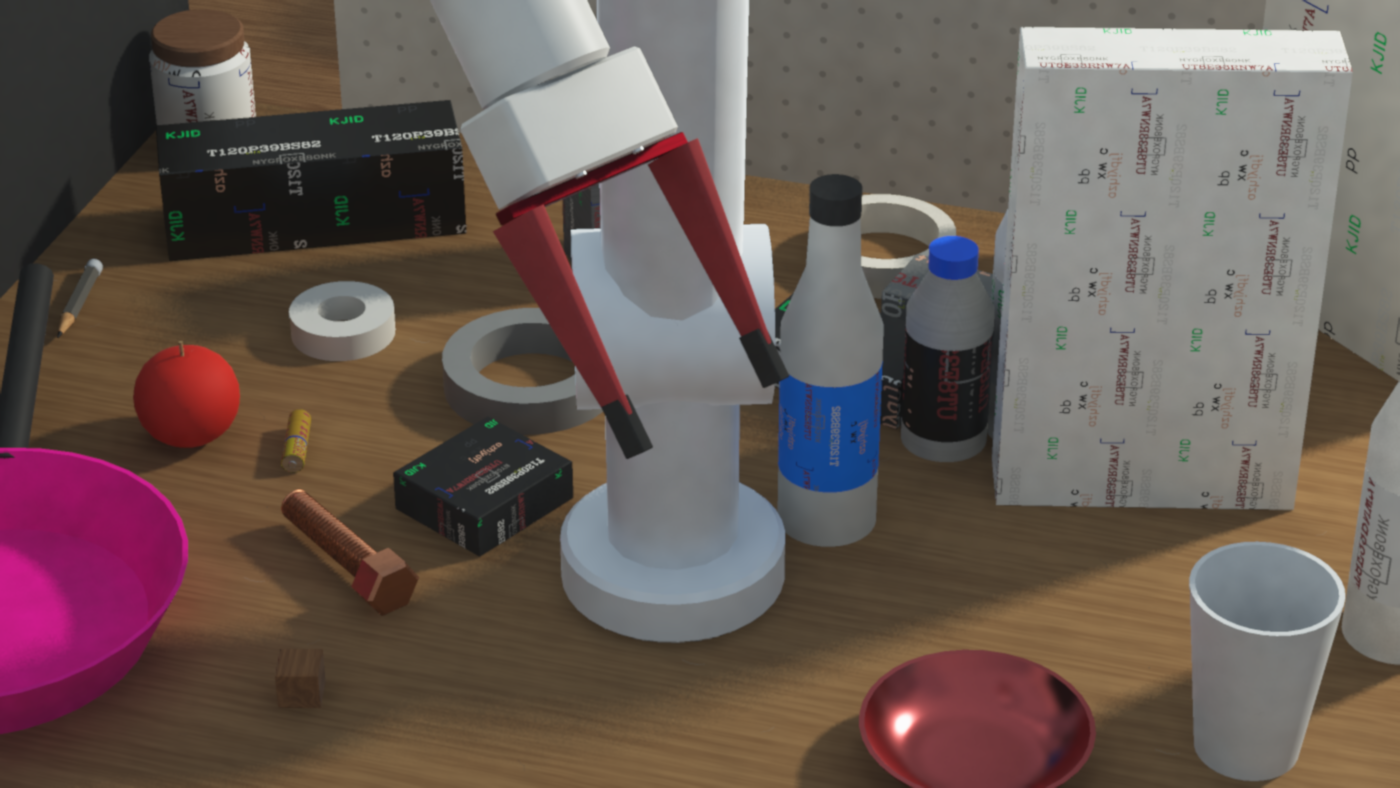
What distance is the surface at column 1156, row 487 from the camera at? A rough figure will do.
184 centimetres.
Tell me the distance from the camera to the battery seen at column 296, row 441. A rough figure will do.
188 centimetres.
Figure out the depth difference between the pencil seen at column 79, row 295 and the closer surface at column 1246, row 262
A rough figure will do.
28 centimetres.
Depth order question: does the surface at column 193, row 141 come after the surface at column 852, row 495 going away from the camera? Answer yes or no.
Yes.
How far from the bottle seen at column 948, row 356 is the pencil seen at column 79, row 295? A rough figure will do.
60 centimetres.
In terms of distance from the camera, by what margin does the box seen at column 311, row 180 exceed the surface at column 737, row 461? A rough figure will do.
34 centimetres.
